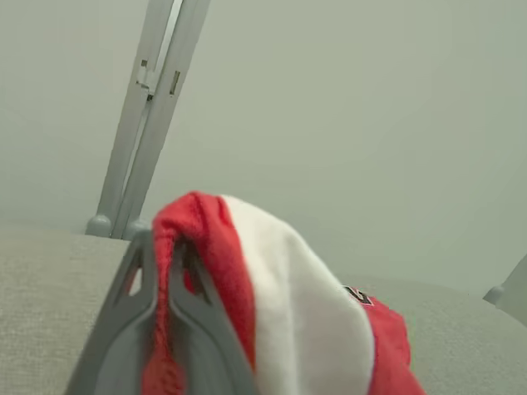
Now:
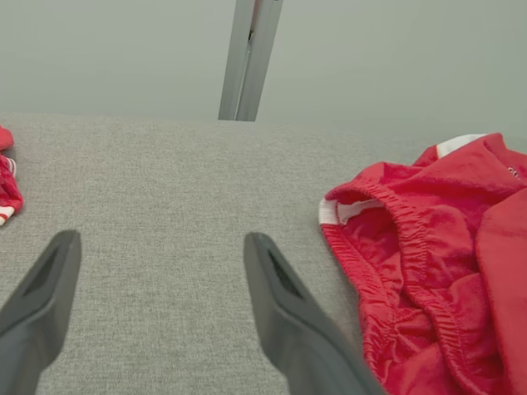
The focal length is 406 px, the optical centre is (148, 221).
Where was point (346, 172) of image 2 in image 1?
hidden
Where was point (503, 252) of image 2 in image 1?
out of view
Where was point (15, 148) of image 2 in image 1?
out of view
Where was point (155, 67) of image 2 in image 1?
[28, 143]
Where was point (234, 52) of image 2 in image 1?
[122, 142]
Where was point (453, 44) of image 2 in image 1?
[341, 167]
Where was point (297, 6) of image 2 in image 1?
[193, 106]
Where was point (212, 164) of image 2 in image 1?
[26, 346]
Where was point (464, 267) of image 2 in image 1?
out of view
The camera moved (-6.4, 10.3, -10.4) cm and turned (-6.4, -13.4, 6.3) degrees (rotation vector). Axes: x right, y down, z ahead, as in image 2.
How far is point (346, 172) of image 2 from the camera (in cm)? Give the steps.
Same point in image 1: hidden, so can't triangulate
Depth ≈ 36.3 cm
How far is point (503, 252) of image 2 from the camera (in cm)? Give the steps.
Same point in image 1: out of view, so can't triangulate
Depth ≈ 23.6 cm
